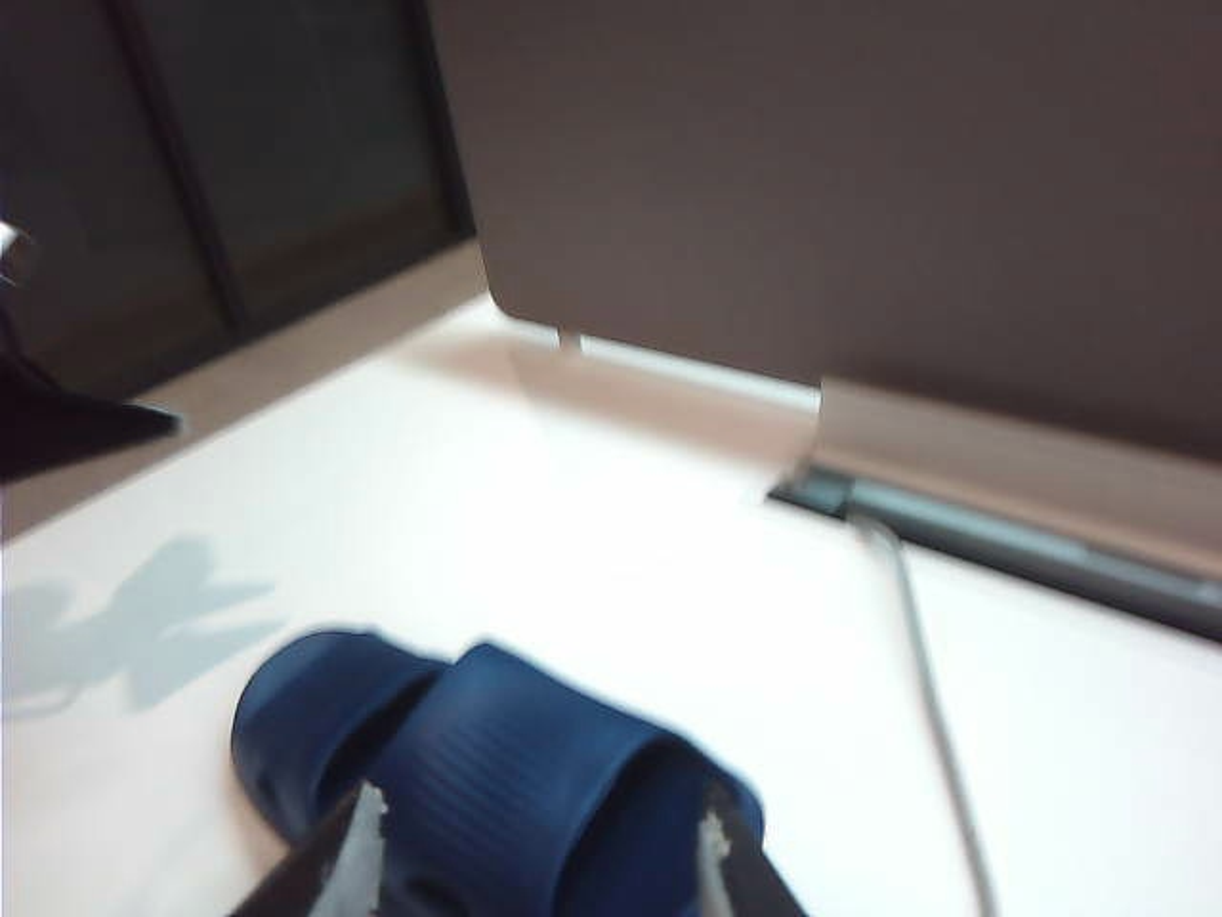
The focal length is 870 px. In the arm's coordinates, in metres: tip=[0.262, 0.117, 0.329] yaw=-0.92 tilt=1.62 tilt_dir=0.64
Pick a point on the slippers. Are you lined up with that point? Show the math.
Slippers: pixel (556, 767)
Going straight down, the gripper lands: below the image
Error right in the image ~ -0.039 m
Error up in the image ~ 0.181 m
Image right, in the arm's axes = (cos(yaw), sin(yaw)) = (cos(-0.92), sin(-0.92)) = (0.606, -0.796)
Image up, in the arm's axes = (-sin(yaw), cos(yaw)) = (0.796, 0.606)
Move = error right * image right + error up * image up = -0.039 * (0.606, -0.796) + 0.181 * (0.796, 0.606) = (0.120, 0.141) m
New position = tip + move = (0.262, 0.117) + (0.120, 0.141) = (0.382, 0.258) m
Length of the move = sqrt(0.120**2 + 0.141**2) = 0.185 m
Lined up (within 0.02 m)? 0.185 >= 0.02, so no
